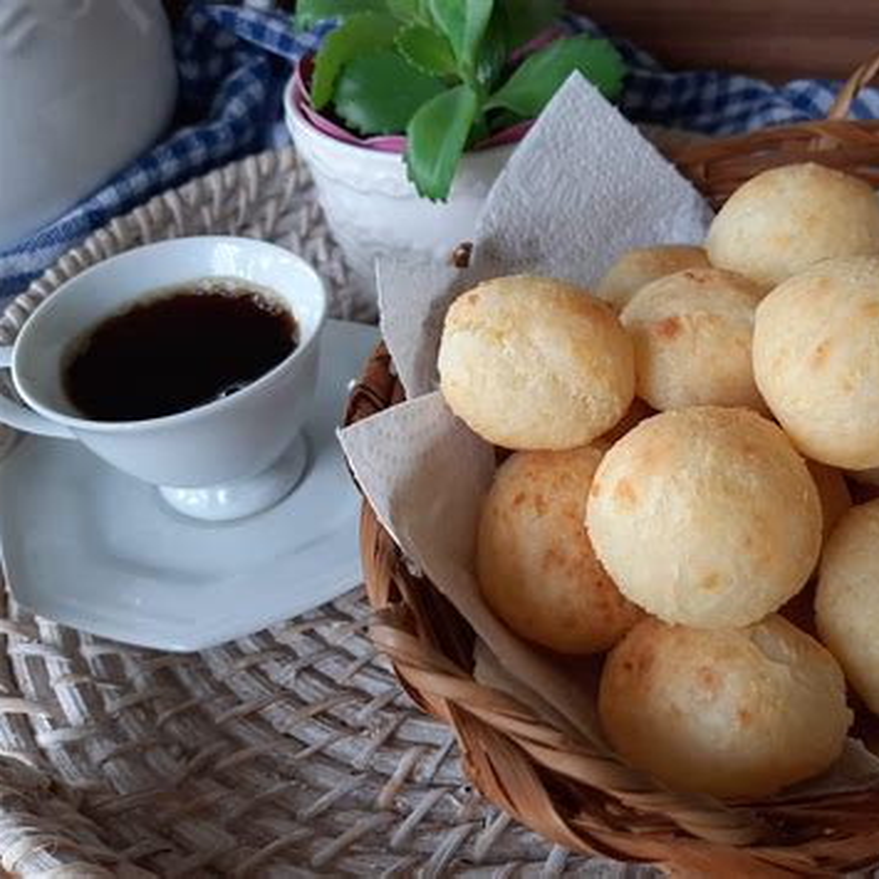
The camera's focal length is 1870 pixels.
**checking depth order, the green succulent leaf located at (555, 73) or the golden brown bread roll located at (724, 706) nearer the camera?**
golden brown bread roll

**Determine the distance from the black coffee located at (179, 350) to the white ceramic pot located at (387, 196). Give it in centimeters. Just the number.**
7.5

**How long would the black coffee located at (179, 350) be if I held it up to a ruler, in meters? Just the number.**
0.061

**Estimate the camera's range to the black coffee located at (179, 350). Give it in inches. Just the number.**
18.9

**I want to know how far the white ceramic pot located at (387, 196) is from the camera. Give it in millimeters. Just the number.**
517

